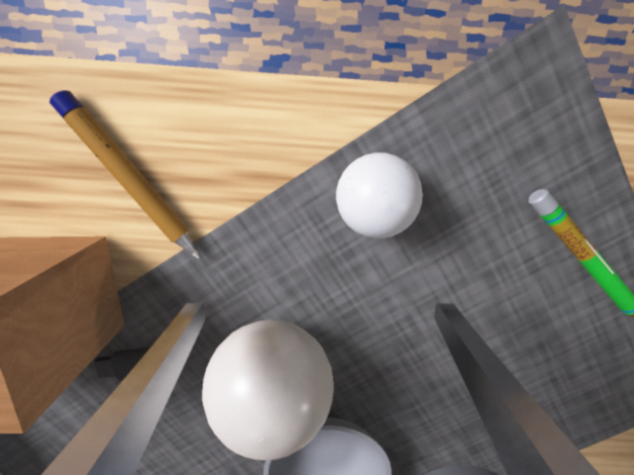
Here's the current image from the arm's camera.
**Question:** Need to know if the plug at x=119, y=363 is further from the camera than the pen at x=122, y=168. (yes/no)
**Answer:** yes

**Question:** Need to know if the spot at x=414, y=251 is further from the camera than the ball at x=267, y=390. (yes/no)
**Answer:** yes

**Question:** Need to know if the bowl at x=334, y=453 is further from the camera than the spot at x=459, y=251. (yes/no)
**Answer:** yes

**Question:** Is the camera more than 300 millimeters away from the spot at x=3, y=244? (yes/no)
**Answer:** no

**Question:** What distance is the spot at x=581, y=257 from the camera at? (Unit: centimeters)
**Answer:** approx. 19.4 centimeters

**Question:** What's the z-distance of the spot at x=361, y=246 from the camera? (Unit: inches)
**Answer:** approx. 7.9 inches

